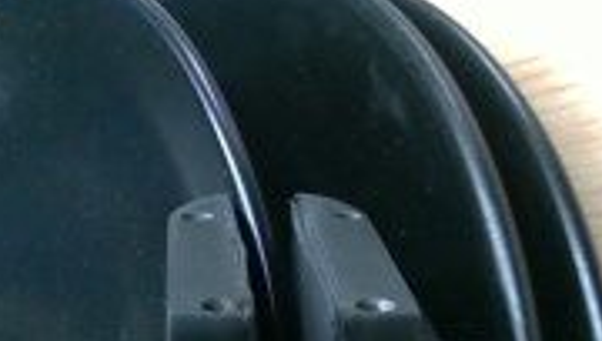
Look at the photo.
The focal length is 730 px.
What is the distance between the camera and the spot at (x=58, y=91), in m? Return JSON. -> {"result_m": 0.178}
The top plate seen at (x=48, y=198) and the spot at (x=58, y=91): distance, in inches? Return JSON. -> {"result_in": 1.1}
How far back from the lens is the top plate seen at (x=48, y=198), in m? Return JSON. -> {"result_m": 0.185}
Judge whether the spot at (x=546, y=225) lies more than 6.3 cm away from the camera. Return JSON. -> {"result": true}
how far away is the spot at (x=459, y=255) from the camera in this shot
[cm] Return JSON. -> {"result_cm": 10.4}
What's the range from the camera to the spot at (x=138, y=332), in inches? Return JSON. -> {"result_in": 6.3}
